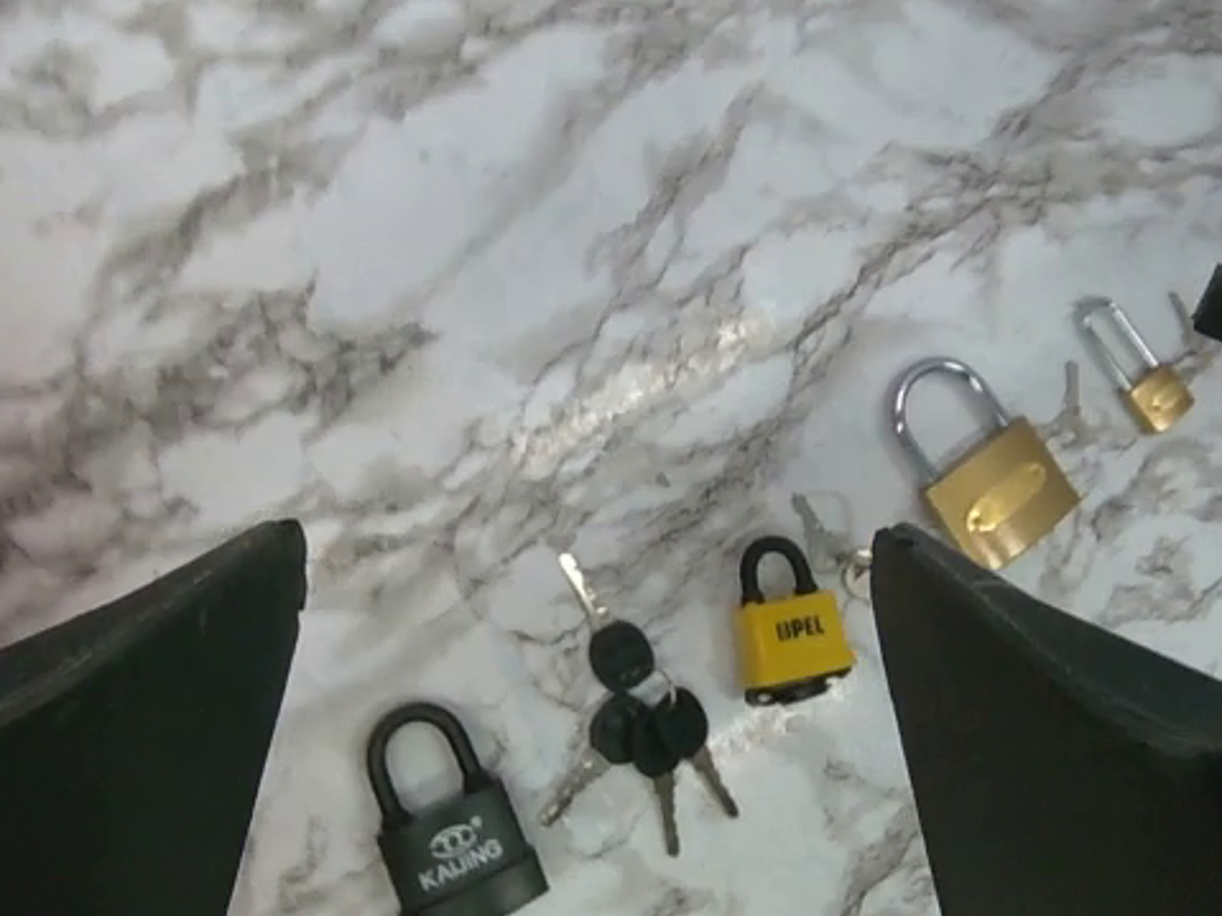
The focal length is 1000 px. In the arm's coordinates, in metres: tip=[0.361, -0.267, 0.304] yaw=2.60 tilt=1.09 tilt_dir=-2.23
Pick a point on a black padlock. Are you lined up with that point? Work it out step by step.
Black padlock: pixel (460, 863)
Where the gripper would land, going straight down: (466, 594)
Error right in the image ≈ 0.000 m
Error up in the image ≈ -0.103 m
Image right, in the arm's axes = (cos(yaw), sin(yaw)) = (cos(2.60), sin(2.60)) = (-0.857, 0.516)
Image up, in the arm's axes = (-sin(yaw), cos(yaw)) = (-0.516, -0.857)
Move = error right · image right + error up · image up = 0.000 · (-0.857, 0.516) + (-0.103) · (-0.516, -0.857) = (0.053, 0.088) m
New position = tip + move = (0.361, -0.267) + (0.053, 0.088) = (0.414, -0.179) m
Length of the move = √(0.053² + 0.088²) = 0.103 m
Lined up (within 0.02 m)? 0.103 ≥ 0.02, so no
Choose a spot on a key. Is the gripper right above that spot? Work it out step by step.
Key: pixel (608, 748)
Where the gripper would land, going straight down: (466, 594)
Error right in the image ≈ 0.061 m
Error up in the image ≈ -0.063 m
Image right, in the arm's axes = (cos(yaw), sin(yaw)) = (cos(2.60), sin(2.60)) = (-0.857, 0.516)
Image up, in the arm's axes = (-sin(yaw), cos(yaw)) = (-0.516, -0.857)
Move = error right · image right + error up · image up = 0.061 · (-0.857, 0.516) + (-0.063) · (-0.516, -0.857) = (-0.020, 0.085) m
New position = tip + move = (0.361, -0.267) + (-0.020, 0.085) = (0.341, -0.182) m
Length of the move = √((-0.020)² + 0.085²) = 0.087 m
Lined up (within 0.02 m)? 0.087 ≥ 0.02, so no
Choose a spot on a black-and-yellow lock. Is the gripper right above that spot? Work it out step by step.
Black-and-yellow lock: pixel (794, 649)
Where the gripper would land, going straight down: (466, 594)
Error right in the image ≈ 0.136 m
Error up in the image ≈ -0.023 m
Image right, in the arm's axes = (cos(yaw), sin(yaw)) = (cos(2.60), sin(2.60)) = (-0.857, 0.516)
Image up, in the arm's axes = (-sin(yaw), cos(yaw)) = (-0.516, -0.857)
Move = error right · image right + error up · image up = 0.136 · (-0.857, 0.516) + (-0.023) · (-0.516, -0.857) = (-0.105, 0.090) m
New position = tip + move = (0.361, -0.267) + (-0.105, 0.090) = (0.256, -0.177) m
Length of the move = √((-0.105)² + 0.090²) = 0.138 m
Lined up (within 0.02 m)? 0.138 ≥ 0.02, so no
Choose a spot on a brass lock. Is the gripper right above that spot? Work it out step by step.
Brass lock: pixel (998, 501)
Where the gripper would land, going straight down: (466, 594)
Error right in the image ≈ 0.245 m
Error up in the image ≈ 0.043 m
Image right, in the arm's axes = (cos(yaw), sin(yaw)) = (cos(2.60), sin(2.60)) = (-0.857, 0.516)
Image up, in the arm's axes = (-sin(yaw), cos(yaw)) = (-0.516, -0.857)
Move = error right · image right + error up · image up = 0.245 · (-0.857, 0.516) + 0.043 · (-0.516, -0.857) = (-0.232, 0.090) m
New position = tip + move = (0.361, -0.267) + (-0.232, 0.090) = (0.129, -0.177) m
Length of the move = √((-0.232)² + 0.090²) = 0.249 m
Lined up (within 0.02 m)? 0.249 ≥ 0.02, so no
